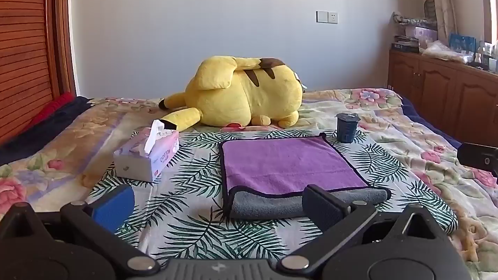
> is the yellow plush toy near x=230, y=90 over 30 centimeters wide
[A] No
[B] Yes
A
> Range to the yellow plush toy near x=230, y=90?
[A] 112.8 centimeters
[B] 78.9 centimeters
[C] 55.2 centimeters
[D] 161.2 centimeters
B
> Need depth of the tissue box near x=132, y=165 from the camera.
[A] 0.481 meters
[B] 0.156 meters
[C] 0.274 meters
A
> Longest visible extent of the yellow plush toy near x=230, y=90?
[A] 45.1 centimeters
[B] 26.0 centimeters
A
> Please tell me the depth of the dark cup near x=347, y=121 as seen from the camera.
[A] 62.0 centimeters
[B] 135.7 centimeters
A
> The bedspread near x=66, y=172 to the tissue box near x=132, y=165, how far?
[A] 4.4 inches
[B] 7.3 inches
B
